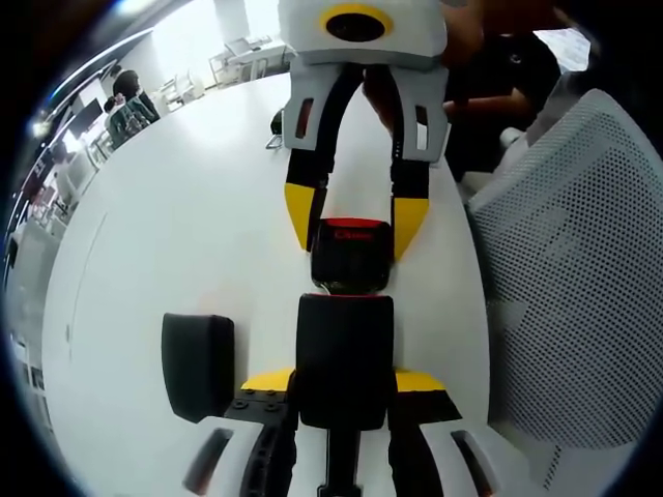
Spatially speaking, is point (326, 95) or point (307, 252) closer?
point (326, 95)

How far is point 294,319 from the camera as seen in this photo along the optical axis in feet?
0.46

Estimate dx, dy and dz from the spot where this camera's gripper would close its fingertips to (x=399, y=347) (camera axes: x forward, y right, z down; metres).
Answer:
(0.013, 0.033, -0.006)

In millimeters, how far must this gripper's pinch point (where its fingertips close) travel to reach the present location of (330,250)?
69

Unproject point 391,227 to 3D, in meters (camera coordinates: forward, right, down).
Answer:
(0.137, 0.031, -0.023)

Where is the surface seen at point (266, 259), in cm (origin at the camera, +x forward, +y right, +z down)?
(15.8, -5.6, -0.3)

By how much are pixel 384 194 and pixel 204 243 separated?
0.542 ft

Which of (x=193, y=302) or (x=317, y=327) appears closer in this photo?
(x=317, y=327)

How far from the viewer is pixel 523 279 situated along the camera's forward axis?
0.13 metres

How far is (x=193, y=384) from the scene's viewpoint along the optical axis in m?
0.10

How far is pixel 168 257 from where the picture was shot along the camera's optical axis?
164 millimetres

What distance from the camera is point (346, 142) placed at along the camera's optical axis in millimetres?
215

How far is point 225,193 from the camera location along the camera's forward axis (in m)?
0.19

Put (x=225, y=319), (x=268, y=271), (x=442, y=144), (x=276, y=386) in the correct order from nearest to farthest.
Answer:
(x=276, y=386) < (x=442, y=144) < (x=225, y=319) < (x=268, y=271)

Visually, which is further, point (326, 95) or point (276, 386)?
point (326, 95)

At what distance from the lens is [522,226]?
12.7 centimetres

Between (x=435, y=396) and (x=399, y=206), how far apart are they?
0.335 ft

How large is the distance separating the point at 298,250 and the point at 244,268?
4.4cm

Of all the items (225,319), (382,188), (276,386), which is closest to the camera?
(276,386)

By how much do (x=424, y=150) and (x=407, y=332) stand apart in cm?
11.2

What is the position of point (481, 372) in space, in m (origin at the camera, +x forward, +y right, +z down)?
(0.116, 0.096, 0.075)

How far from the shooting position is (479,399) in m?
0.11

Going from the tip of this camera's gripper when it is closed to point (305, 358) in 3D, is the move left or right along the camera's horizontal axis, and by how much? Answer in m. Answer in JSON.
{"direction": "left", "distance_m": 0.021}

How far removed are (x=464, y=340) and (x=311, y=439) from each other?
0.12 meters

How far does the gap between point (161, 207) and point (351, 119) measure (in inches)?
10.45

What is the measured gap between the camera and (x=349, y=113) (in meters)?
0.25

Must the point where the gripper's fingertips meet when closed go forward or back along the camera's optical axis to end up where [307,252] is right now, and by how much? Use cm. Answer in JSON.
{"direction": "forward", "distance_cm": 4.4}
